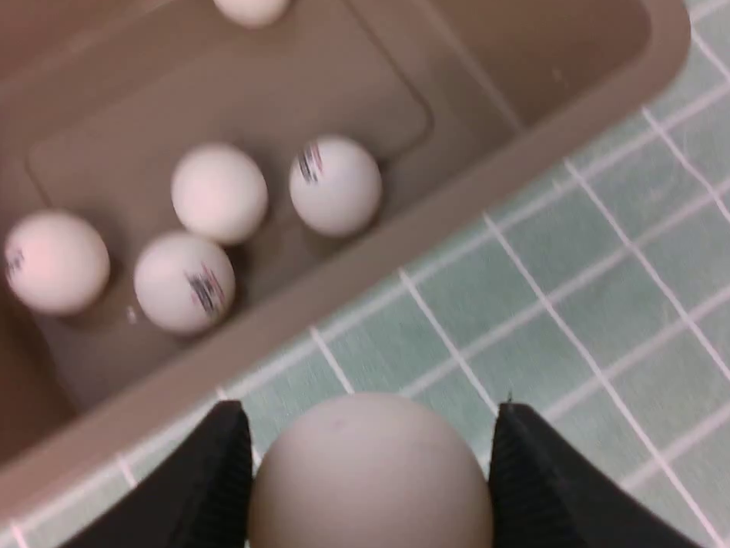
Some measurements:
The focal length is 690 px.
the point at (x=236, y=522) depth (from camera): 0.103 metres.
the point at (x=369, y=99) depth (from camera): 0.336 metres.
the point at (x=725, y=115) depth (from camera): 0.337 metres.
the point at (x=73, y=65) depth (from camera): 0.334 metres.
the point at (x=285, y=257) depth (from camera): 0.308 metres.
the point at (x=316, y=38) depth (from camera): 0.345 metres.
